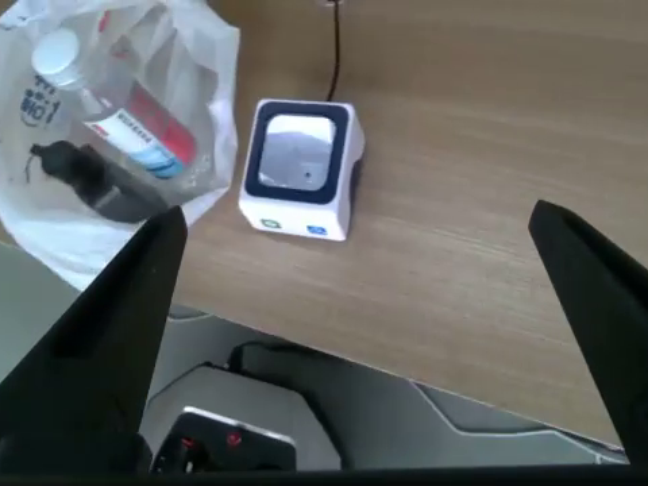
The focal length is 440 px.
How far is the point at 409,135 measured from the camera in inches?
17.46

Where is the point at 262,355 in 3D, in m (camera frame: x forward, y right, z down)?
(1.133, -0.158, 0.291)

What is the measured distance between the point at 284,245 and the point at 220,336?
0.80 meters

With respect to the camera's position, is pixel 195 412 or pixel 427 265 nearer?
pixel 427 265

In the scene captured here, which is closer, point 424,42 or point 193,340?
point 424,42

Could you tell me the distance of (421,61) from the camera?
1.517ft

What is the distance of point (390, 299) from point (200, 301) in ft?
0.61

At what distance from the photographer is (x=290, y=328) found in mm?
412

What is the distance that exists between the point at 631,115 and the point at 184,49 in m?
0.47

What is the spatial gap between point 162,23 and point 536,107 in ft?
1.41

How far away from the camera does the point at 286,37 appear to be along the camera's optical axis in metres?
0.51

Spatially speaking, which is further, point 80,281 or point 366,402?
point 366,402

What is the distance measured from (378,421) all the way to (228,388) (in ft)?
1.28

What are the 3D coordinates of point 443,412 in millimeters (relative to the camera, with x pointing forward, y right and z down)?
(1111, 302, 428)

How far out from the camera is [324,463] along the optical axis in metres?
0.94

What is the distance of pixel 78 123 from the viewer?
1.634 ft

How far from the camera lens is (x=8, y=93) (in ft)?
1.50

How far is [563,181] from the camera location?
404 millimetres

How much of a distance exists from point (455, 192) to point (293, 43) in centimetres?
25.4

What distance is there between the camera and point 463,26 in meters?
0.46

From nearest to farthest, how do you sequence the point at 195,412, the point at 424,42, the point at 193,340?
the point at 424,42, the point at 195,412, the point at 193,340

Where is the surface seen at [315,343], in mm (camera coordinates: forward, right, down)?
(405, -8, 92)

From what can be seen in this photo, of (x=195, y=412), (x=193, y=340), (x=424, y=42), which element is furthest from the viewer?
(x=193, y=340)
